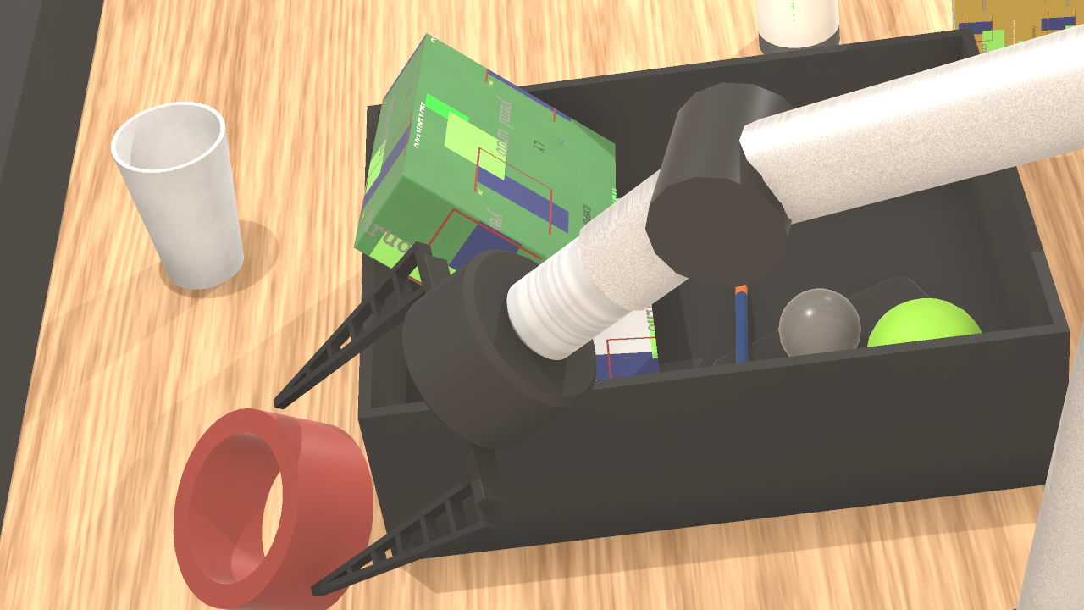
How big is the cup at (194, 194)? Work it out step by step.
Physical size ≈ 12.8 cm
Edge pixels: (154, 107), (232, 276)
Apparent size = √((232 − 154)² + (276 − 107)²) = 186 px
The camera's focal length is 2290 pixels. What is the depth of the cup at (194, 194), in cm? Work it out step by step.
Distance = focal length × physical size / apparent size = 2290 × 12.8 / 186 = 157.6 cm
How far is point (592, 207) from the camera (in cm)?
141.1
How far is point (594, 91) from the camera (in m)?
1.51
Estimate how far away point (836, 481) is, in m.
1.34
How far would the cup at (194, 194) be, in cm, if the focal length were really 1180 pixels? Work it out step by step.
Distance = focal length × physical size / apparent size = 1180 × 12.8 / 186 = 81.2 cm
